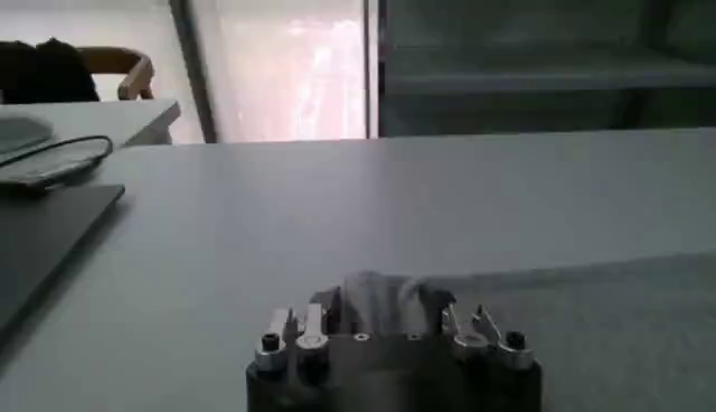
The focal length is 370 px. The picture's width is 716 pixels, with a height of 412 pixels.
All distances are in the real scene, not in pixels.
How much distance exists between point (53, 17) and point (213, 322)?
5.880ft

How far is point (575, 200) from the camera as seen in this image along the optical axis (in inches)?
12.36

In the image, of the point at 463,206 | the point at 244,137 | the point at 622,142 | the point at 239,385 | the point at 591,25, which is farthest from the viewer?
the point at 244,137

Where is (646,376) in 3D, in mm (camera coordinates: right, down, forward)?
(133, 77, 170)

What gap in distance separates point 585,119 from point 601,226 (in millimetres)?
1287

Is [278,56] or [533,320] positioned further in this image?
[278,56]

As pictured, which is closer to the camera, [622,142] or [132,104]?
[622,142]

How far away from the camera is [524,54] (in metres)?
1.099

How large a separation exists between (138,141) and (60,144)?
0.274 feet

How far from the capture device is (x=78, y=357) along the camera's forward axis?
0.198 meters

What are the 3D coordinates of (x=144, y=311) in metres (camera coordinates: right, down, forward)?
(-0.131, 0.062, 0.224)

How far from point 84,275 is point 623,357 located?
1.077 feet

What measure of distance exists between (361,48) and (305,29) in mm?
222

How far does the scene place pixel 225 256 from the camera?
0.871 ft

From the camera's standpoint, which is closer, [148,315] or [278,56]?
[148,315]

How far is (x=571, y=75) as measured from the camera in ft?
3.025

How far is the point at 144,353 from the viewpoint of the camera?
0.654ft

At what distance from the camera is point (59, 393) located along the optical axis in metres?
0.181

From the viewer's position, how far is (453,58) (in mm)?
1075

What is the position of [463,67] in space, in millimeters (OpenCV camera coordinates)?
(282, -385, 994)

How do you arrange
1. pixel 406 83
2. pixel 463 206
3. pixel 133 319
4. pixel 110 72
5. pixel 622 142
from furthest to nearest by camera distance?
pixel 110 72 > pixel 406 83 > pixel 622 142 > pixel 463 206 > pixel 133 319

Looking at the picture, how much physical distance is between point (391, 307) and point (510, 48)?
1196 millimetres

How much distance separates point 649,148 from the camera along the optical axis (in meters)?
0.397
